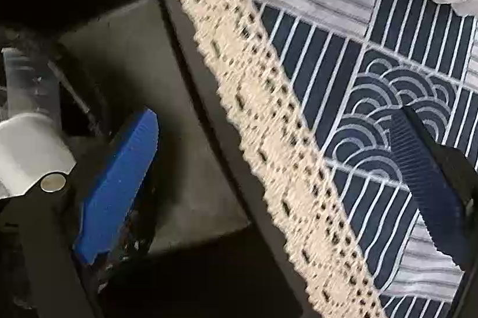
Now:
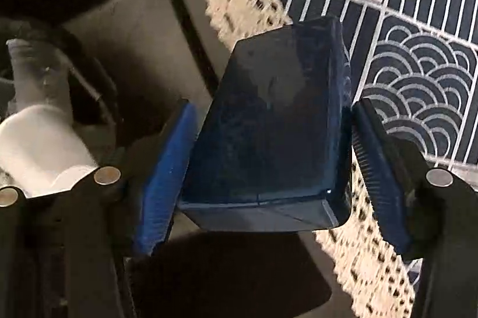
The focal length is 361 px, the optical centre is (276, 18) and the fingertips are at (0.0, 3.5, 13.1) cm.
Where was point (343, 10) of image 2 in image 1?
[326, 42]
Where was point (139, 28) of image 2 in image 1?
[131, 47]
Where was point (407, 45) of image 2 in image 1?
[387, 78]
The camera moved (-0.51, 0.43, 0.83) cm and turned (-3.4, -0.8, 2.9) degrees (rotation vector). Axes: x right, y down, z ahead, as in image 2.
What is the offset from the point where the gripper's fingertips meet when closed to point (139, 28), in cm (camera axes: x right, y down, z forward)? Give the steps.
In image 1: (131, 47)
Lens distortion: small
Corrected for the turn = (131, 47) rotated by (3.4, 0.8, -2.9) degrees = (138, 33)
Parallax in y = 33 - 28 = 5 px, too small to triangulate
Depth by eye ≈ 35.7 cm
Right of the camera ≈ -14.3 cm
Down from the camera ≈ 1.0 cm
Offset = (right, down, depth) - fingertips = (-14.3, 1.0, 35.7) - (0.0, 3.5, 13.1) = (-14.3, -2.5, 22.6) cm
Between the fingers? no
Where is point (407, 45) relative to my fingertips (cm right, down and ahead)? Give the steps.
In image 1: (387, 78)
Lens distortion: too large to triangulate
Depth by eye ≈ 19.6 cm
Right of the camera ≈ 7.5 cm
Down from the camera ≈ 1.5 cm
Offset = (right, down, depth) - fingertips = (7.5, 1.5, 19.6) - (0.0, 3.5, 13.1) = (7.5, -2.0, 6.5) cm
Between the fingers? no
